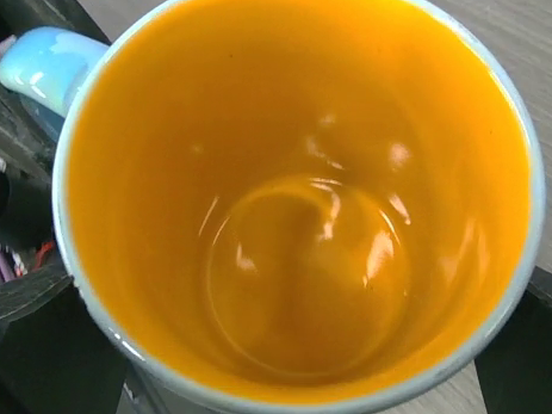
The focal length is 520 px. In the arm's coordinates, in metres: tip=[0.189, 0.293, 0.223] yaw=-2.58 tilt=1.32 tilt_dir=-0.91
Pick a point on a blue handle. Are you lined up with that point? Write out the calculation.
Blue handle: at (50, 59)
Where the gripper would land if it went straight down: (301, 237)
Offset right in the image ≈ -0.030 m
Offset up in the image ≈ 0.024 m
Image right, in the arm's axes = (cos(yaw), sin(yaw)) = (cos(-2.58), sin(-2.58)) = (-0.846, -0.533)
Image up, in the arm's axes = (-sin(yaw), cos(yaw)) = (0.533, -0.846)
Move = offset right * image right + offset up * image up = -0.030 * (-0.846, -0.533) + 0.024 * (0.533, -0.846) = (0.038, -0.004) m
Goal = tip + move = (0.189, 0.293) + (0.038, -0.004) = (0.227, 0.289) m
Length of the move = sqrt(0.038^2 + (-0.004)^2) = 0.038 m
Lined up (within 0.02 m)? 0.038 >= 0.02, so no
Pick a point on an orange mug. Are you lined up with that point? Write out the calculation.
Orange mug: at (299, 168)
Where the gripper would land if it went straight down: (301, 237)
Offset right in the image ≈ 0.003 m
Offset up in the image ≈ 0.017 m
Image right, in the arm's axes = (cos(yaw), sin(yaw)) = (cos(-2.58), sin(-2.58)) = (-0.846, -0.533)
Image up, in the arm's axes = (-sin(yaw), cos(yaw)) = (0.533, -0.846)
Move = offset right * image right + offset up * image up = 0.003 * (-0.846, -0.533) + 0.017 * (0.533, -0.846) = (0.007, -0.016) m
Goal = tip + move = (0.189, 0.293) + (0.007, -0.016) = (0.196, 0.277) m
Length of the move = sqrt(0.007^2 + (-0.016)^2) = 0.017 m
Lined up (within 0.02 m)? 0.017 < 0.02, so yes
